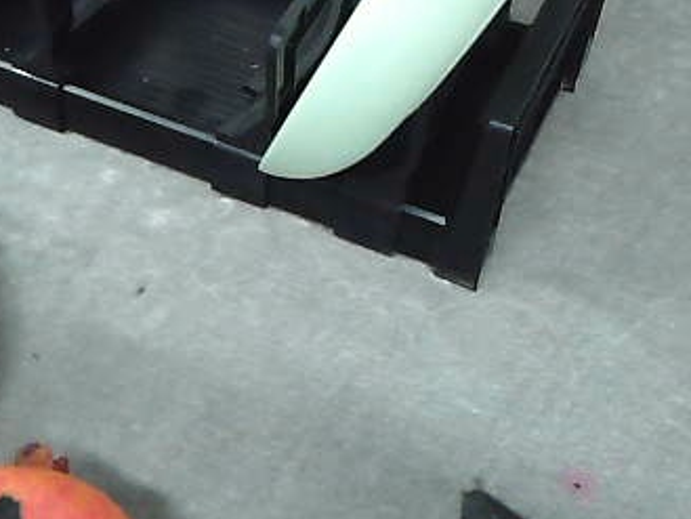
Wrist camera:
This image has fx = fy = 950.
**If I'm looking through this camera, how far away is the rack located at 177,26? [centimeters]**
40.4 cm.

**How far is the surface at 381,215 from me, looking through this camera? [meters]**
0.332 m.

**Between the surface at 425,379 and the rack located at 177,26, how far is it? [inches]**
7.6 in.

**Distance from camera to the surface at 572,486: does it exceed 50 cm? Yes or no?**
No.

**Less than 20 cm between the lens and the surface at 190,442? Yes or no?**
No.

